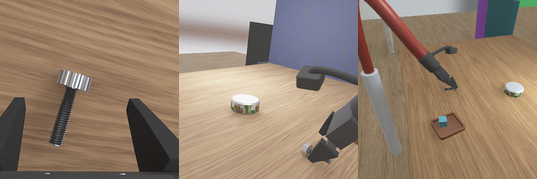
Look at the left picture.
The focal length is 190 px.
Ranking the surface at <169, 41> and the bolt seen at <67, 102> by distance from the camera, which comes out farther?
the surface at <169, 41>
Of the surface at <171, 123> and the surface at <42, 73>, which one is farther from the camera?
the surface at <171, 123>
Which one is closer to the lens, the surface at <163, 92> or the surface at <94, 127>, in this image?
the surface at <94, 127>
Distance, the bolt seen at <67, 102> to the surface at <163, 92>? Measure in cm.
11.6 cm
